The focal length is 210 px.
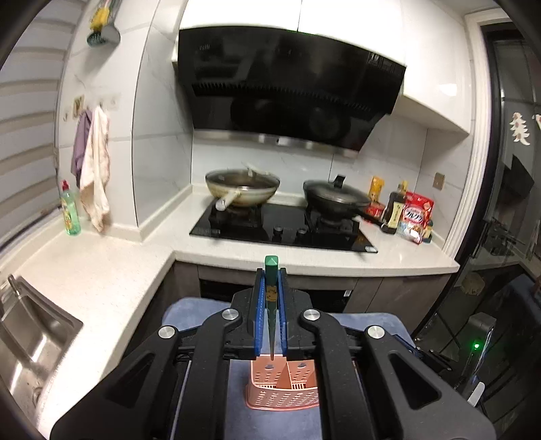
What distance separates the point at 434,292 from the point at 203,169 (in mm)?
1462

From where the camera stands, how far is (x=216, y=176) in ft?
2.716

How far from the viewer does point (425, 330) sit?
1051 mm

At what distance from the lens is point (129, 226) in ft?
1.996

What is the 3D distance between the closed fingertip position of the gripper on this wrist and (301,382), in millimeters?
349

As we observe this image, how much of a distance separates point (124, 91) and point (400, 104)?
1140mm

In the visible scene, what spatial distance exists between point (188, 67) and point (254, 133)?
18.61 inches

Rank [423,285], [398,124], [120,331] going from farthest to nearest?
[398,124] > [423,285] > [120,331]

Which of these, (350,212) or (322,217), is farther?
(322,217)

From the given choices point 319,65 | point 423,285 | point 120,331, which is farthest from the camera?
point 423,285

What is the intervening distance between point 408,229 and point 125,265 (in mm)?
1249

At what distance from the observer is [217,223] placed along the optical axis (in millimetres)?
832

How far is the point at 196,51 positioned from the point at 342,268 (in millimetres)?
960

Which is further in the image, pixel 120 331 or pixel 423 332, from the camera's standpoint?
pixel 423 332

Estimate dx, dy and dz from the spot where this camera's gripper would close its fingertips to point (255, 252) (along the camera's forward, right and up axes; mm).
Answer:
(569, -53, -75)

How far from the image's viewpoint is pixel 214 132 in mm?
992

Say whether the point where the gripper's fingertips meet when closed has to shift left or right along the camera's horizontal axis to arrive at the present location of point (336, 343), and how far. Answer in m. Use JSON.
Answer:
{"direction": "right", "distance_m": 0.022}

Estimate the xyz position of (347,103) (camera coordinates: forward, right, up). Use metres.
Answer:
(0.745, 0.327, 0.495)

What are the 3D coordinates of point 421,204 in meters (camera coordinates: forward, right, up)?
(0.885, 0.790, 0.080)

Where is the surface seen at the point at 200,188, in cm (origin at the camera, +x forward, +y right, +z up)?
(115.8, -41.2, 18.1)

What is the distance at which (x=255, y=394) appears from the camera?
9.47 inches

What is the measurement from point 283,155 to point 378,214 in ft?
2.034

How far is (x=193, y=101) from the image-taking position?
2.655ft

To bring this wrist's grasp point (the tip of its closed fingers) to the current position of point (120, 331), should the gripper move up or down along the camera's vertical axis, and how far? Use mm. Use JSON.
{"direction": "down", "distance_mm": 207}

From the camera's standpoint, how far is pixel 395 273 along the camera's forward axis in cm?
70.5

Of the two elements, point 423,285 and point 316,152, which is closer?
point 423,285

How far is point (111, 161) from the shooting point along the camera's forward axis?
515 mm
